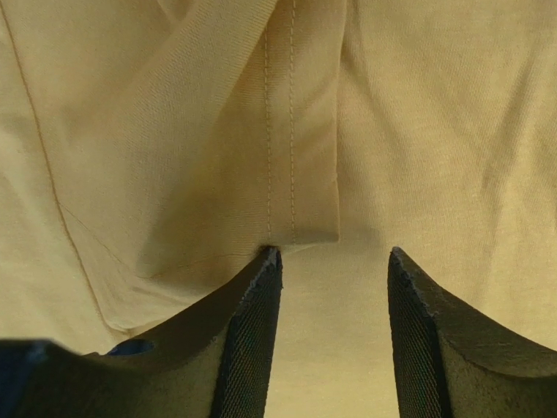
Along the camera's viewing axis, the yellow cloth near (521, 126) is 0.137m out.
The straight-line distance between point (113, 189) and the yellow cloth near (521, 126) is 0.127m.
Comparing point (492, 27) with point (312, 171), the object at greater depth is point (312, 171).
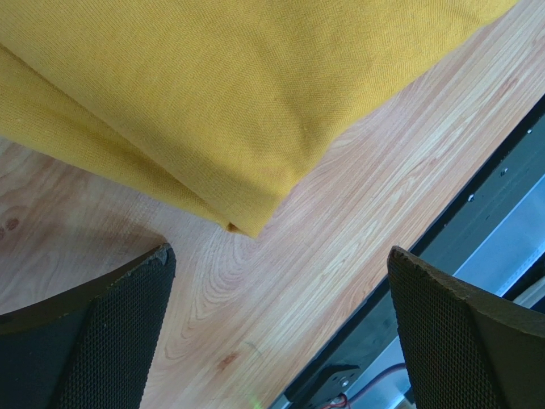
Along the camera's viewing axis, point (17, 39) is 0.084m out.
The straight-line distance between the shirt near (212, 86) and point (508, 358) is 0.105m.
Comparing the shirt near (212, 86) with point (192, 271), the object at greater depth is point (192, 271).
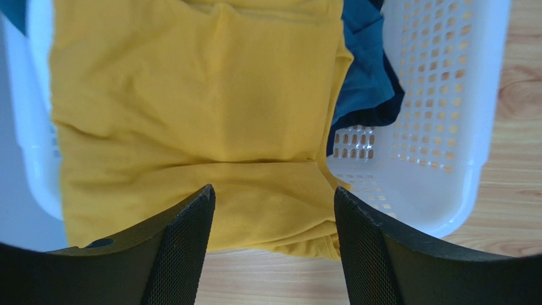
Along the camera's viewing axis, point (456, 36) is 0.210m out.
The straight-line distance between the yellow t-shirt near (191, 108) and point (484, 132) is 0.208m.
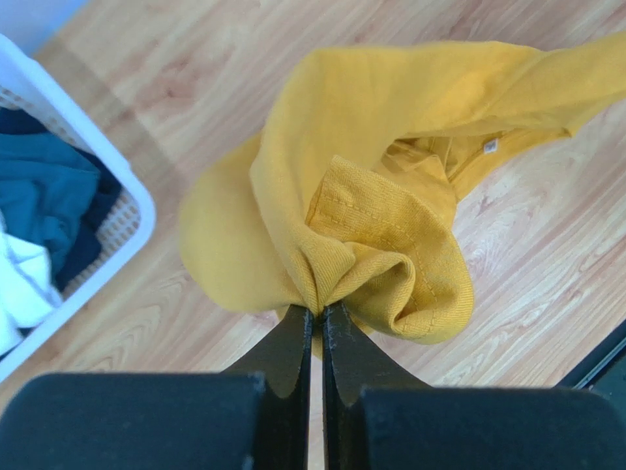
Along the camera's viewing axis, point (81, 49) is 0.508m out.
The straight-line distance between point (96, 360) and point (538, 257) is 0.527m.
